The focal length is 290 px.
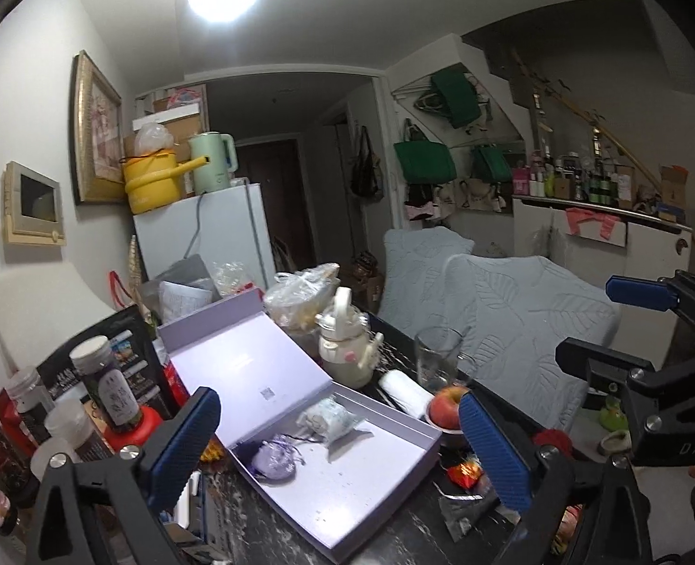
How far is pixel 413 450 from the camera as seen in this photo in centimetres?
38.0

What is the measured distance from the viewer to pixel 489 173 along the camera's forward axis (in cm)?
213.7

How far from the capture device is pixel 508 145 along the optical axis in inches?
74.59

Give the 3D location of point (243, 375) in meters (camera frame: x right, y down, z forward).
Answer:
(-0.178, 0.158, 0.459)

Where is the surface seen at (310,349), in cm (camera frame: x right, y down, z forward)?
(-8.3, 14.9, 63.6)

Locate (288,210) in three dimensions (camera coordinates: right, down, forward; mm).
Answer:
(-809, -997, 3917)

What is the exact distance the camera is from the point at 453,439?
35.4 centimetres

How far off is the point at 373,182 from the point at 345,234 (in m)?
1.26

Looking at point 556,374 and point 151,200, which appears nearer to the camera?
point 556,374

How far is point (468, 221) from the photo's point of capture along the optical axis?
2.34 meters

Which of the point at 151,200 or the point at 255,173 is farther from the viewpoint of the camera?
the point at 255,173

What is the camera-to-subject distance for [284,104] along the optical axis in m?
2.36

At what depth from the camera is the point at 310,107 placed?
2596mm

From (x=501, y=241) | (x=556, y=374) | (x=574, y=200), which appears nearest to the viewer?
(x=556, y=374)

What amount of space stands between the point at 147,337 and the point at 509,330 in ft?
2.28

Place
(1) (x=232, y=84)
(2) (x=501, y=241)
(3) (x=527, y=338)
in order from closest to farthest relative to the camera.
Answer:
(3) (x=527, y=338) → (1) (x=232, y=84) → (2) (x=501, y=241)

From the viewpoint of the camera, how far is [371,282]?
8.443 ft

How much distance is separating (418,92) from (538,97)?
37.13 inches

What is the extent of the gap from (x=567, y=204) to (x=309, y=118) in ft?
9.40

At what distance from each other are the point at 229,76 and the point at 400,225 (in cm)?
157.0

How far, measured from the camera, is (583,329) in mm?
403

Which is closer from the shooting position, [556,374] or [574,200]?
[556,374]

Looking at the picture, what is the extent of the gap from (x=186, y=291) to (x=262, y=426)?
0.36 meters
